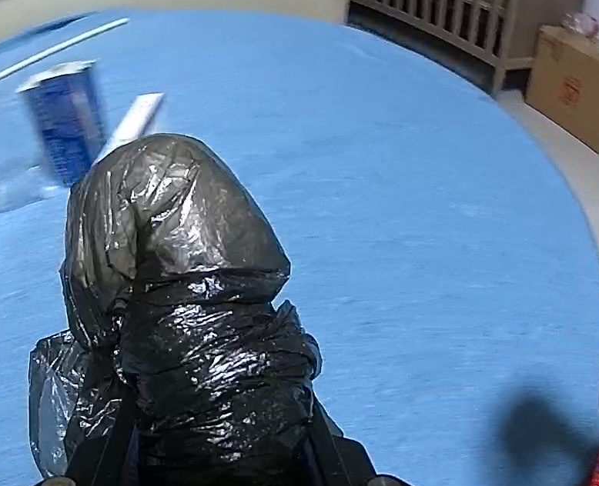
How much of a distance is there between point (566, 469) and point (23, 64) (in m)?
0.718

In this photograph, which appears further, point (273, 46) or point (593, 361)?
point (273, 46)

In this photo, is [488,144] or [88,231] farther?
[488,144]

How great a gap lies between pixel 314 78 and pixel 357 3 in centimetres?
250.3

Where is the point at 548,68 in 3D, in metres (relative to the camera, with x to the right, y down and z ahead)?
(1.106, -0.759, 1.755)

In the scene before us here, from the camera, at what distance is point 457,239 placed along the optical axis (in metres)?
0.305

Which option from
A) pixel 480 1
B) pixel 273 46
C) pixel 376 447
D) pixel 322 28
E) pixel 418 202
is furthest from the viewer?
pixel 480 1

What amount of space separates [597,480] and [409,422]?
11.2 centimetres

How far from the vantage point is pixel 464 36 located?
187.3 cm

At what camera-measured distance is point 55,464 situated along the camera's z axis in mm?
106

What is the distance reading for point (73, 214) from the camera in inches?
3.98

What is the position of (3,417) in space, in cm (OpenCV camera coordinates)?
(-14.6, 8.7, 19.1)

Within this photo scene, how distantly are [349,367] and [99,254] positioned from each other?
0.162 meters

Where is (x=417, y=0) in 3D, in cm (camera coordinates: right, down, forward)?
(60.7, -115.6, 201.7)

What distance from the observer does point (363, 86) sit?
1.549ft

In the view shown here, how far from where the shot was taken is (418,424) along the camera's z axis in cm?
20.9

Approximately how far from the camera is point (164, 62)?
0.516 metres

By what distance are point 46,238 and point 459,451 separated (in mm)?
283

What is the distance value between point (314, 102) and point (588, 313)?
30.0 cm

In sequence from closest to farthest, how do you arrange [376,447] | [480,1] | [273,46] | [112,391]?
[112,391] < [376,447] < [273,46] < [480,1]

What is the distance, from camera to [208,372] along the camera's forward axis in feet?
0.296

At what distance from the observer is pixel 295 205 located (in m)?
0.321

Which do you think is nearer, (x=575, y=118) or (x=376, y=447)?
(x=376, y=447)
